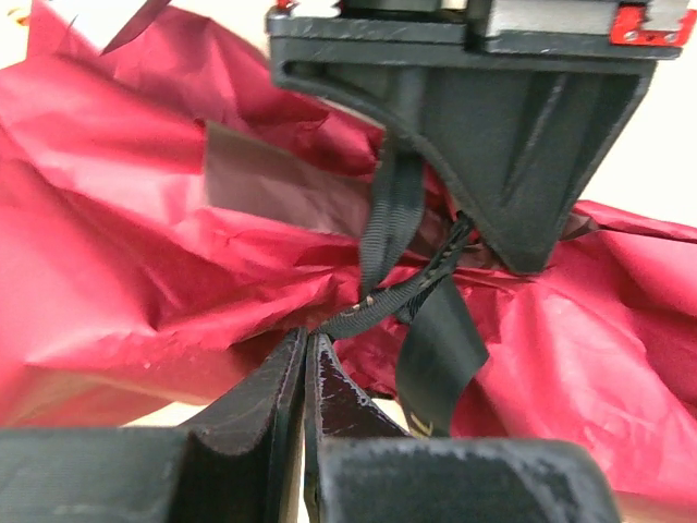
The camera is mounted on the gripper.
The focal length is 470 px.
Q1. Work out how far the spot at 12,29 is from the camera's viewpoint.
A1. That's 0.163 m.

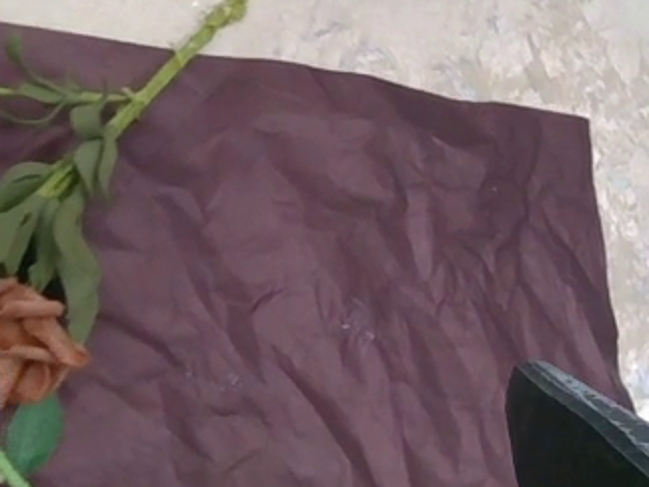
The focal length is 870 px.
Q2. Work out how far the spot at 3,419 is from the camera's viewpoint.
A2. That's 0.309 m.

